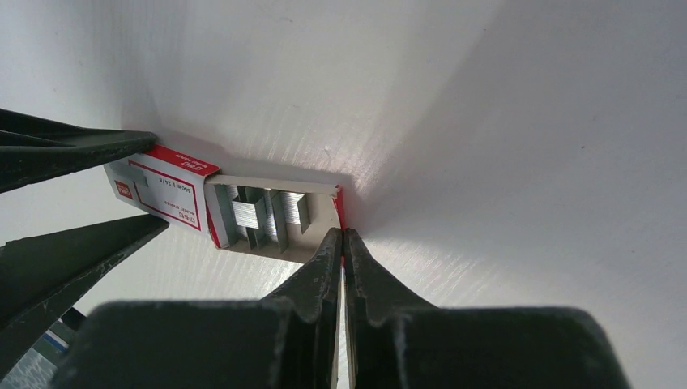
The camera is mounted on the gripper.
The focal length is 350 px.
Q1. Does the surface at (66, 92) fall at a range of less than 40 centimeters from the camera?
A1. Yes.

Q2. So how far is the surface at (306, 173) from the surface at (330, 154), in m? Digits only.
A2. 0.015

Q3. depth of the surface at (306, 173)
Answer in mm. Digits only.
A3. 147

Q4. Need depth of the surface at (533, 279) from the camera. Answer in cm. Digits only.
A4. 13.0

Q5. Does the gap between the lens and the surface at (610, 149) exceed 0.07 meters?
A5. Yes.

